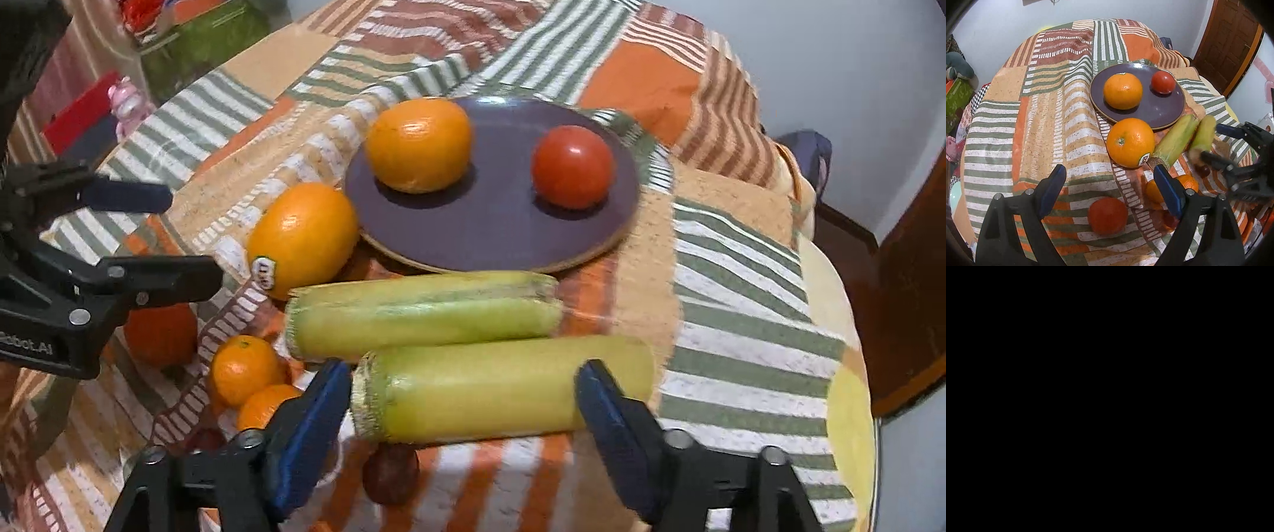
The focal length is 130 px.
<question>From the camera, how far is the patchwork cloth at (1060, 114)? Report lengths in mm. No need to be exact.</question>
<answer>Around 213 mm.</answer>
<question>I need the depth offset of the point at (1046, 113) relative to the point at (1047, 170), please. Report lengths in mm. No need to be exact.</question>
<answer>Around 59 mm.</answer>
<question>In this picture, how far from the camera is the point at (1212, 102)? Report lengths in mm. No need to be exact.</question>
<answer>Around 223 mm.</answer>
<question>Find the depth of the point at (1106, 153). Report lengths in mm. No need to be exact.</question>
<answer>Around 171 mm.</answer>
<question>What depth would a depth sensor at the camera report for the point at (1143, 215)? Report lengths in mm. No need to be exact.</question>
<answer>Around 129 mm.</answer>
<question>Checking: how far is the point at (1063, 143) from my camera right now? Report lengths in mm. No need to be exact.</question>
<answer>Around 187 mm.</answer>
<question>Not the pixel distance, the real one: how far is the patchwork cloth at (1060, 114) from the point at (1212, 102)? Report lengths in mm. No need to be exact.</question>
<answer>Around 338 mm.</answer>
